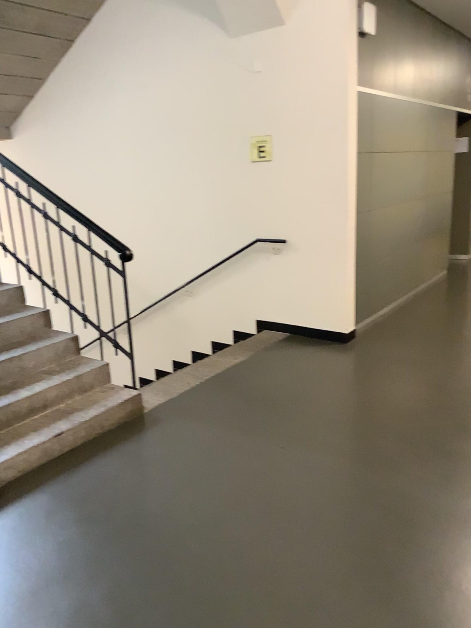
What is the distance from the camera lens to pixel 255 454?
282 centimetres

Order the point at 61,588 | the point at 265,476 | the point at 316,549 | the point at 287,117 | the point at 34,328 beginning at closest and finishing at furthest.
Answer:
the point at 61,588
the point at 316,549
the point at 265,476
the point at 34,328
the point at 287,117

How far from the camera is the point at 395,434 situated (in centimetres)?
295

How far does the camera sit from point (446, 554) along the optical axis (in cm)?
203

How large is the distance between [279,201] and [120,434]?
249 centimetres

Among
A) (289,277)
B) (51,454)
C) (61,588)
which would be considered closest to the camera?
(61,588)

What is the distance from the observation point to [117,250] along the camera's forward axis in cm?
325

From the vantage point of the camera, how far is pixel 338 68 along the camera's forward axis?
4.00m

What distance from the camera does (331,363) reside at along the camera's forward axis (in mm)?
4086

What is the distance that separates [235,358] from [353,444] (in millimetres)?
1571

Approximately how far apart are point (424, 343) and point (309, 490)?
7.69 ft

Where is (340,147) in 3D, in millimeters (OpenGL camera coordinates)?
(852, 1279, -4168)

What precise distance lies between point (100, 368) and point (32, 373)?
45 cm

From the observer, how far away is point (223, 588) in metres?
1.91

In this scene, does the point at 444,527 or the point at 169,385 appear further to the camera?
the point at 169,385

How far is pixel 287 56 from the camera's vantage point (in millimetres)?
4223

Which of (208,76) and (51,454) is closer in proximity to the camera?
(51,454)

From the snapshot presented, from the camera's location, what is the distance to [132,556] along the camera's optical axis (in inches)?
82.1

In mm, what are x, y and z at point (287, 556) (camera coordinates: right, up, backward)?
(207, -983, -2051)

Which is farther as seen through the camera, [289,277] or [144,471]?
[289,277]

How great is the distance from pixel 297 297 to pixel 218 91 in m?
2.00

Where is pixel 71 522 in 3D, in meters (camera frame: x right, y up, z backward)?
(-0.73, -0.96, -2.32)

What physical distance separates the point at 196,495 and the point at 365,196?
338 cm
